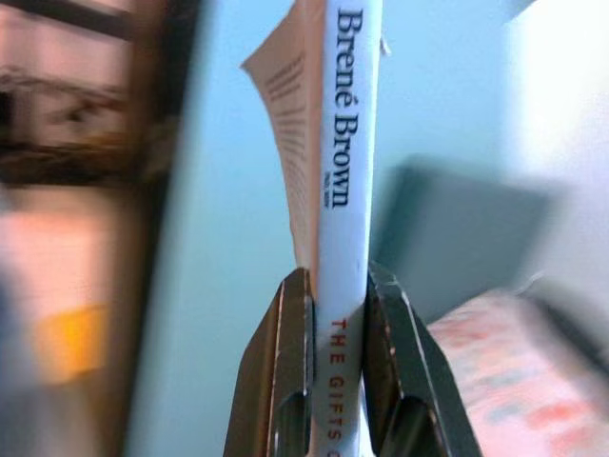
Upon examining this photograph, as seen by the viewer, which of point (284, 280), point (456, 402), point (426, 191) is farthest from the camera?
point (426, 191)

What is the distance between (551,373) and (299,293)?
2.999 ft

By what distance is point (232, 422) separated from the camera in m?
0.066

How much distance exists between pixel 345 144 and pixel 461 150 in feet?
2.778

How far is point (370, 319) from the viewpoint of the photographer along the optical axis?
8.3cm

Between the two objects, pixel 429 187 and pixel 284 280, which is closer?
pixel 284 280

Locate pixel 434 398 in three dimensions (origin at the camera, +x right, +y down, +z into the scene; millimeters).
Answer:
(21, 29, 64)

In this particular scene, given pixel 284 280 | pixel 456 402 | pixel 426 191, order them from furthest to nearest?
pixel 426 191 > pixel 284 280 > pixel 456 402

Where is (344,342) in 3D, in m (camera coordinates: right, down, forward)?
(0.008, 0.025, 0.085)

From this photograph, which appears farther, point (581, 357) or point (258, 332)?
point (581, 357)

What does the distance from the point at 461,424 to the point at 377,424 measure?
17 mm

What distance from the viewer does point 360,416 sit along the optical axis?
0.305ft

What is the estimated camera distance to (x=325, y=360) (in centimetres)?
8.6

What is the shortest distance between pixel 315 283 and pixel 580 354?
39.41 inches

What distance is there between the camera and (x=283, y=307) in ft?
0.268

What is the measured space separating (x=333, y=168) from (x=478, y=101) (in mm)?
860

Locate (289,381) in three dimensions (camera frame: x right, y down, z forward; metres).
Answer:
(-0.003, 0.026, 0.066)

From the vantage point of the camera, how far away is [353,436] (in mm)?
93

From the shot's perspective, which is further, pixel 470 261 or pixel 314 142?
pixel 470 261

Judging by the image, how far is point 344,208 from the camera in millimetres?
80

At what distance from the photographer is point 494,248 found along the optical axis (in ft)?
3.049

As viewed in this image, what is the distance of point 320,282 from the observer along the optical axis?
0.083 metres
